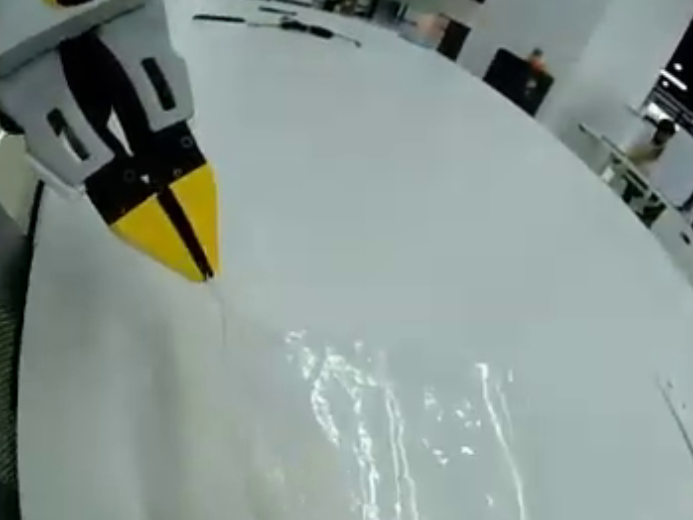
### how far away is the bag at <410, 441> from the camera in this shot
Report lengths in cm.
I'd say 22.0 cm.

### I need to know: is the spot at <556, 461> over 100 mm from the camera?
yep

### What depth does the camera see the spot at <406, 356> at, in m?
0.267 m.

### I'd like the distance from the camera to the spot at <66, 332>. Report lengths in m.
It's roughly 0.192 m from the lens.

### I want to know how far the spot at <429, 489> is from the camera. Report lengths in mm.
Estimated at 201 mm.

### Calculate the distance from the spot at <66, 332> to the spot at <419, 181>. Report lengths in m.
It comes to 0.387 m.

